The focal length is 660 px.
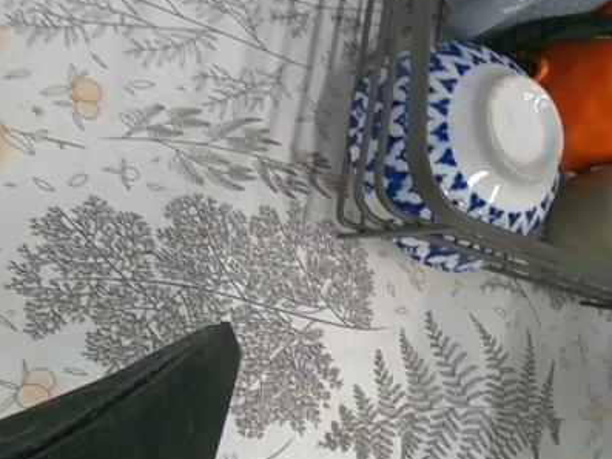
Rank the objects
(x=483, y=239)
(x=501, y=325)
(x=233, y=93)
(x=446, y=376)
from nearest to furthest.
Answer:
1. (x=483, y=239)
2. (x=233, y=93)
3. (x=446, y=376)
4. (x=501, y=325)

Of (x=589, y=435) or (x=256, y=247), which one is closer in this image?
(x=256, y=247)

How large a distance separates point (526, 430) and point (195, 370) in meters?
0.286

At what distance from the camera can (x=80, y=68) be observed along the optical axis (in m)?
0.291

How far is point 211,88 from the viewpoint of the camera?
1.030 feet

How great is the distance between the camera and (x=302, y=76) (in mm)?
335

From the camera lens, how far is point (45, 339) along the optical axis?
0.877 feet

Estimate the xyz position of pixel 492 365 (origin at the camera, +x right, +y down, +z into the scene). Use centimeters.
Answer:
(10.4, 7.6, 35.6)

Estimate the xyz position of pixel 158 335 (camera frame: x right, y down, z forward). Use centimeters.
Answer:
(-5.9, 4.3, 28.5)

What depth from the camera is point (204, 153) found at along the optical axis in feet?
1.008

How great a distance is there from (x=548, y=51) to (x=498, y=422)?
0.675 ft

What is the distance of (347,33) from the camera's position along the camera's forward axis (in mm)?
351

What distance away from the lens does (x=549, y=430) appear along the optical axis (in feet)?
1.204

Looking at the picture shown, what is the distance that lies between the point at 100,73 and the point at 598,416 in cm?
33.3

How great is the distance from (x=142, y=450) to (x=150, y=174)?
19.9 centimetres

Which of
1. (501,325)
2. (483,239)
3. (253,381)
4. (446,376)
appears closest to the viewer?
(483,239)

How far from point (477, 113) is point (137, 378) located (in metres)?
0.209

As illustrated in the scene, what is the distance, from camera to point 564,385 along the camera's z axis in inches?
14.87

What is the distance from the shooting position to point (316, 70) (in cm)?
33.9

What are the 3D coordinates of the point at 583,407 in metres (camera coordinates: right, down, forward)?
(0.170, 0.110, 0.382)

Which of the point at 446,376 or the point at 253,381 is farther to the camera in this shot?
the point at 446,376

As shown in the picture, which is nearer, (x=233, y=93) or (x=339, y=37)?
(x=233, y=93)

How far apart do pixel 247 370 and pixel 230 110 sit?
11.8 cm
